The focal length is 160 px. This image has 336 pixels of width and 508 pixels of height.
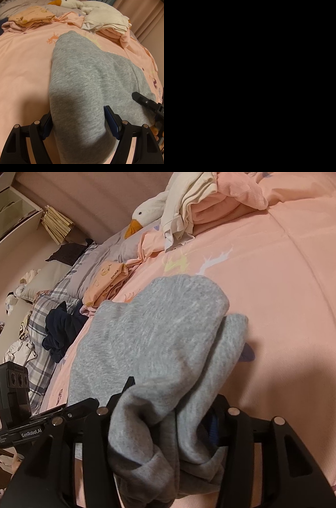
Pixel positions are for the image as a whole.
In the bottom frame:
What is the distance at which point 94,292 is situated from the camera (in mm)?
419

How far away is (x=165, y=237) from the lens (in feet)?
1.16

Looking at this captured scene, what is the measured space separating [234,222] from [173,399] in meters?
0.34

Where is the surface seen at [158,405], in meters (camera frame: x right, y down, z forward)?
(-0.005, 0.034, 0.077)

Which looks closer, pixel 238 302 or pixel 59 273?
pixel 238 302

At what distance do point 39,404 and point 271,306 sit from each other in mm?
899

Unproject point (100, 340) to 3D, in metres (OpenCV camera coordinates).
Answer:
(-0.084, 0.001, 0.186)

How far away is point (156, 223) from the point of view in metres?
0.43

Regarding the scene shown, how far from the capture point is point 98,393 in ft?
0.48

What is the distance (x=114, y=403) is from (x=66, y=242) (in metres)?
1.80

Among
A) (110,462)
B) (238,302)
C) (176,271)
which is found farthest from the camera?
(176,271)

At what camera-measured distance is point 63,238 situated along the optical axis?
1076 mm

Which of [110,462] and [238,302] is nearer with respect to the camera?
[110,462]

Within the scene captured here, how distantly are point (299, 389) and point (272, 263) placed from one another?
0.14 metres

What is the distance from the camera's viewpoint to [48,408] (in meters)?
0.41

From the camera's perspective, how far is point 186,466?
72 mm

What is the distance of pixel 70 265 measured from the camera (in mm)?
991
